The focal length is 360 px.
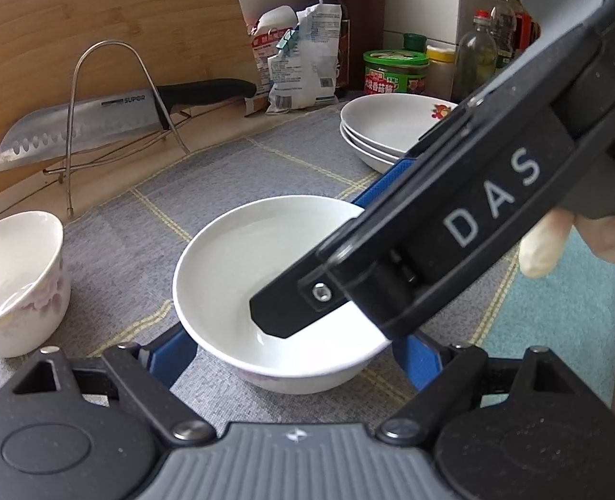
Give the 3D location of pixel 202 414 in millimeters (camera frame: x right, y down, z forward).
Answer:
(-51, 81, 156)

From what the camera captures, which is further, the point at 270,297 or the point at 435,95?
the point at 435,95

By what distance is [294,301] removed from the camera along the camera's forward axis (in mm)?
99

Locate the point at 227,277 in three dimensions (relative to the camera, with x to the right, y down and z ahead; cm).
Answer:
(-3.9, 1.4, 17.1)

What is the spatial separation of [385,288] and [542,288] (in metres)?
0.230

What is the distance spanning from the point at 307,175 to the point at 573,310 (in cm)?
25.6

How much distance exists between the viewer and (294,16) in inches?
17.43

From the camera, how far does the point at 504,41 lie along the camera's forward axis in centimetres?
48.5

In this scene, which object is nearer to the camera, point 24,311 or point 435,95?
point 24,311

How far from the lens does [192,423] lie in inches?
2.41

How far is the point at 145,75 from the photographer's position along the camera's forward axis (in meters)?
0.296

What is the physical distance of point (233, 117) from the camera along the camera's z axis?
1.489 ft

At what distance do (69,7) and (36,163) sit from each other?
15.6 centimetres

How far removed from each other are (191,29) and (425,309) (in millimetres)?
398

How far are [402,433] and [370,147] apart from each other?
0.262 meters

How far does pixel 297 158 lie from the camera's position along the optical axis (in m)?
0.354

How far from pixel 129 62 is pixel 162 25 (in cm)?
6.1

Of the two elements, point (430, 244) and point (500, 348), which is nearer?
point (430, 244)

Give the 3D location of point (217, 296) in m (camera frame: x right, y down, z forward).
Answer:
(-0.042, 0.022, 0.162)

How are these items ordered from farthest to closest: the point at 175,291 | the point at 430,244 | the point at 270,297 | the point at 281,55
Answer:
the point at 281,55, the point at 175,291, the point at 270,297, the point at 430,244

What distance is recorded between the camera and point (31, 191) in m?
0.316

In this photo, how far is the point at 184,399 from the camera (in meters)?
0.161

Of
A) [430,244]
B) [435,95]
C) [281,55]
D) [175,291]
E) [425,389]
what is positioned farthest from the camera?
[435,95]
